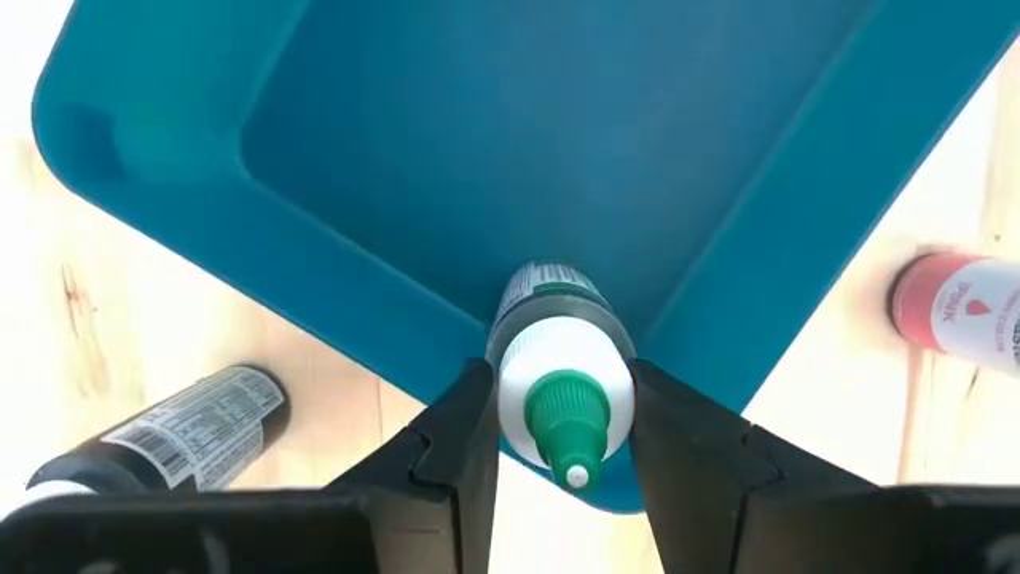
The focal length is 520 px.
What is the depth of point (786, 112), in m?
0.177
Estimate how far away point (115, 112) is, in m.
0.136
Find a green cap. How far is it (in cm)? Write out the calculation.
Position in the image: (564, 401)
Endpoints: (528, 429), (606, 429)
Size in the image = 606 - 528 = 78 px
True size ≈ 1.4 cm
Depth = focal length · true size / size in the image = 520 · 1.4 / 78 = 9.3 cm
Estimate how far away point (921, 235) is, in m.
0.185
